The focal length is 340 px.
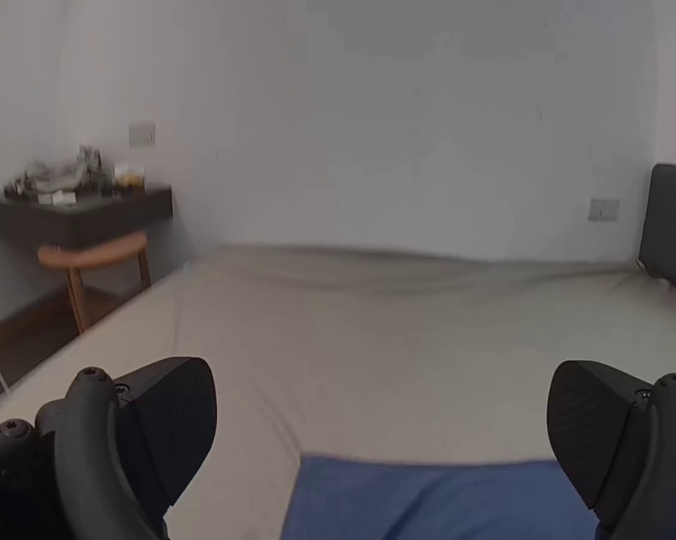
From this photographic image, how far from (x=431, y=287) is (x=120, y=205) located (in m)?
1.21

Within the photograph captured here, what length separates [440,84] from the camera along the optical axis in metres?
1.14

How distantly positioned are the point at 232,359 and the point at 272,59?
115.1 centimetres

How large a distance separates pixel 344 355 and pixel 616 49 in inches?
65.87

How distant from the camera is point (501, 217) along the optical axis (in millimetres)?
1291

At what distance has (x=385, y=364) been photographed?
0.75m

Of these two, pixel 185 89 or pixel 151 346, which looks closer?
pixel 151 346

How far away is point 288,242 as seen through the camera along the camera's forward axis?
1.47m

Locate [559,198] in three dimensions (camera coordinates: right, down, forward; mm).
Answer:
(947, -278, 1219)

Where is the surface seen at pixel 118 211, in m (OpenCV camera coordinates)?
(-0.861, -0.185, 1.148)

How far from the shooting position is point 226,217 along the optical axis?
58.20 inches

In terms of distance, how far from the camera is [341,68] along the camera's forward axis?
1172 mm

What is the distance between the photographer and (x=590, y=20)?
89.4 centimetres

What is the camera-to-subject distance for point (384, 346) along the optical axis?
31.95 inches

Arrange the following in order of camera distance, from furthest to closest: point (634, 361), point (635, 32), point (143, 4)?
point (143, 4) → point (635, 32) → point (634, 361)

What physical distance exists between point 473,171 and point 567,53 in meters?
0.70

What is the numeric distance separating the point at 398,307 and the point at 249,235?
800 mm

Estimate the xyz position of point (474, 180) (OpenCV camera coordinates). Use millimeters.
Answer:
(548, -354, 1254)

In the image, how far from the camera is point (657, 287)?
96.5 cm

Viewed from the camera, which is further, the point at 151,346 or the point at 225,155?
the point at 225,155

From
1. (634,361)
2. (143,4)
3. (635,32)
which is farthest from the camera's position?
(143,4)

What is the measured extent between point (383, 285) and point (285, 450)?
27.85 inches
